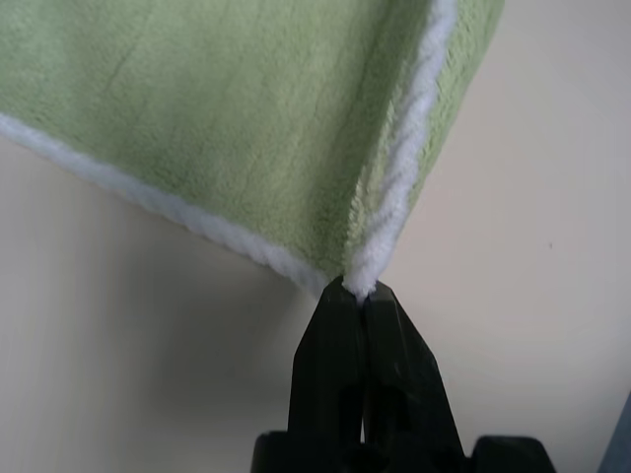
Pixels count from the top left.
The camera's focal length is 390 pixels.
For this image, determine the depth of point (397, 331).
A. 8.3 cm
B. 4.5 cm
A.
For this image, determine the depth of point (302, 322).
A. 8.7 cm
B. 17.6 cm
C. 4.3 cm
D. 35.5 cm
B.
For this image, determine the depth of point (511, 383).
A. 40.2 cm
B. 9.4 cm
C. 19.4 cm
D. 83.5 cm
C.
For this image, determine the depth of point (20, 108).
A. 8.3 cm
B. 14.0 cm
B.
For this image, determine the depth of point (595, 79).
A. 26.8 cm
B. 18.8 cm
B.
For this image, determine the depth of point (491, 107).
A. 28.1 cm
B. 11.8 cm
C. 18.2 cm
C.
